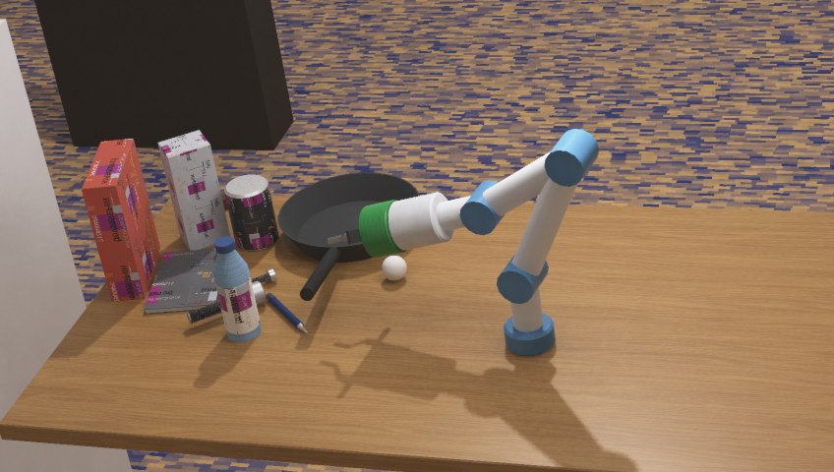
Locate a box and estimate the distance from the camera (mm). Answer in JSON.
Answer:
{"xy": [194, 190], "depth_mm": 2837}

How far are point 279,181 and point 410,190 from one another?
194.2 cm

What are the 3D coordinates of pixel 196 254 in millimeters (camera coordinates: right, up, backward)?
(-368, -30, -2862)

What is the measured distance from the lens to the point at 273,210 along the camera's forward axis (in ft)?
9.395

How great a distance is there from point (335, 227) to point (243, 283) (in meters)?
0.333

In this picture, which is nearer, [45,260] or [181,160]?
[181,160]

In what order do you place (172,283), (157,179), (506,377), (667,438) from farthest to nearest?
(157,179), (172,283), (506,377), (667,438)

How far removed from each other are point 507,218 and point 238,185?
17.68 inches

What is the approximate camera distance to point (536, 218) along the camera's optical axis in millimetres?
2383

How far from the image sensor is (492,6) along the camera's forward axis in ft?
18.436

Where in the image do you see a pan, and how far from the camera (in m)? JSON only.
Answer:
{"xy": [335, 216], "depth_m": 2.917}

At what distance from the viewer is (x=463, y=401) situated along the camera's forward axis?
2433 mm

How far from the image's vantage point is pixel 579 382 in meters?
2.436

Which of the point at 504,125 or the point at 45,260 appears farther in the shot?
the point at 504,125

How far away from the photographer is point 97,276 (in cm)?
448.4

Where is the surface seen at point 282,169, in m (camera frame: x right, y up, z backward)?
(-0.379, 0.188, -4.852)

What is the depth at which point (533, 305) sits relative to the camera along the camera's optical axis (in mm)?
2477

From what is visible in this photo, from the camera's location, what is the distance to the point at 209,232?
2.884 meters

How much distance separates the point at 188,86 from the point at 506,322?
8.432 ft
